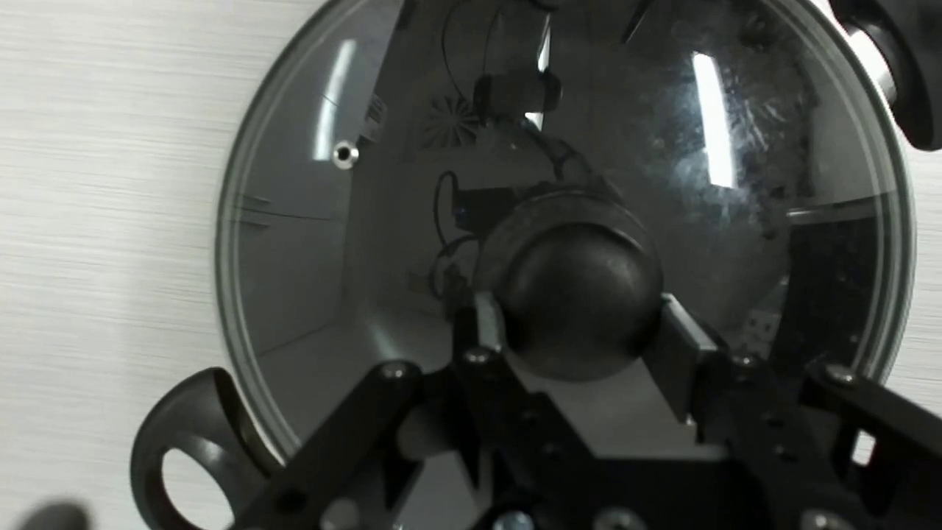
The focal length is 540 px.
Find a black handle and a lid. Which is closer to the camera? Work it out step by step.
Black handle: at (197, 422), depth: about 22.9 cm
Lid: at (443, 109), depth: about 20.3 cm
Compare the depths: 20.3 < 22.9
Answer: lid
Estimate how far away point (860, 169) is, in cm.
20.2
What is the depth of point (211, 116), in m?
0.309
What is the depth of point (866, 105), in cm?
19.9
